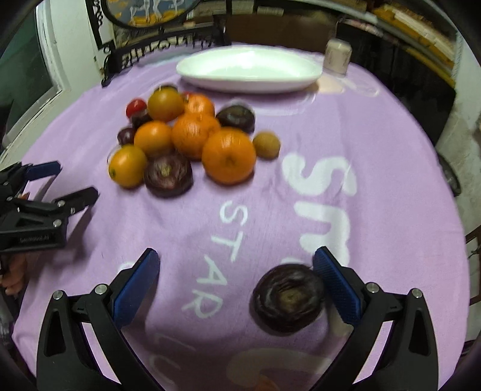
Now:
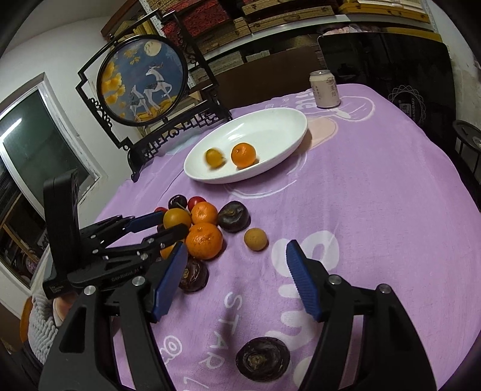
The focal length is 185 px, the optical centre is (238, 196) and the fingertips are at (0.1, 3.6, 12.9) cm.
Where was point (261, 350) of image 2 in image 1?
[296, 282]
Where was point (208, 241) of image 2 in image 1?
[207, 134]
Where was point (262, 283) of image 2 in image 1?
[274, 195]
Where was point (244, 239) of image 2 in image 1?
[253, 141]
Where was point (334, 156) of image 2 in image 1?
[344, 107]
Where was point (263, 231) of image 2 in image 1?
[278, 138]
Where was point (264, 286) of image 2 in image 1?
[276, 198]
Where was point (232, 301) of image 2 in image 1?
[231, 213]
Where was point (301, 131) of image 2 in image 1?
[314, 74]
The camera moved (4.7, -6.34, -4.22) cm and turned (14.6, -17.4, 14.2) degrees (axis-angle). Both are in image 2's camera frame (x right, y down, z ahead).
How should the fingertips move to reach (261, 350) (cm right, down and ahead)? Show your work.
In image 1: (296, 282)
Lens distortion: significant, but it mostly cancels in the depth
Without the rotation = (296, 282) rotated by (-14.6, 17.4, -14.2) degrees = (422, 341)
Shift in x = 422 − 261 = 161 px
Pixels from centre = 422 − 238 = 184 px
Depth = (focal length × move right − pixels from centre × move ahead) ÷ shift = (185 × 4.7 − 184 × (-4.22)) ÷ 161 = (869.5 − (-776.48)) ÷ 161 = 1645.98 ÷ 161 = 10.2 cm
Right of the camera ≈ 1.7 cm
Down from the camera ≈ 11.6 cm
From the fingertips = (right, down, depth) − fingertips = (1.7, 11.6, 10.2) − (0.1, 3.6, 12.9) = (1.6, 8.0, -2.7) cm
Between the fingers? no
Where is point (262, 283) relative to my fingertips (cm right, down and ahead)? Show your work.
In image 1: (274, 195)
Lens distortion: small
Without the rotation = (274, 195) rotated by (-14.6, 17.4, -14.2) degrees = (344, 228)
Shift in x = 344 − 262 = 82 px
Pixels from centre = 344 − 238 = 106 px
Depth = (focal length × move right − pixels from centre × move ahead) ÷ shift = (185 × 4.7 − 106 × (-4.22)) ÷ 82 = (869.5 − (-447.32)) ÷ 82 = 1316.82 ÷ 82 = 16.1 cm
Right of the camera ≈ 2.3 cm
Down from the camera ≈ 8.3 cm
From the fingertips = (right, down, depth) − fingertips = (2.3, 8.3, 16.1) − (0.1, 3.6, 12.9) = (2.2, 4.7, 3.2) cm
Between the fingers? no
